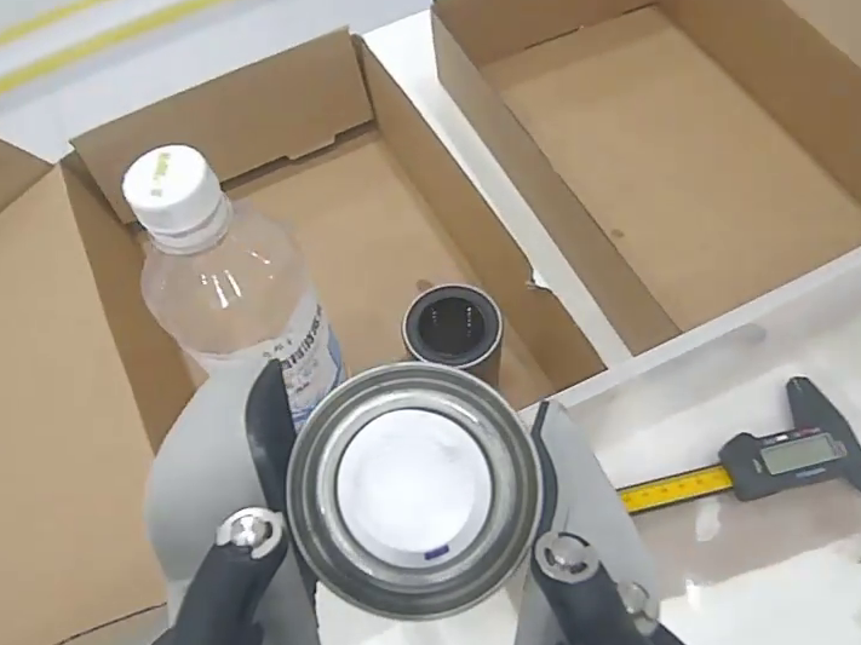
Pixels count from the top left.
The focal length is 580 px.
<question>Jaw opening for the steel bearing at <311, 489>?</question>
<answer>0.047 meters, roughly.</answer>
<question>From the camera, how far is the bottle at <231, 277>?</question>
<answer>Around 0.221 meters.</answer>
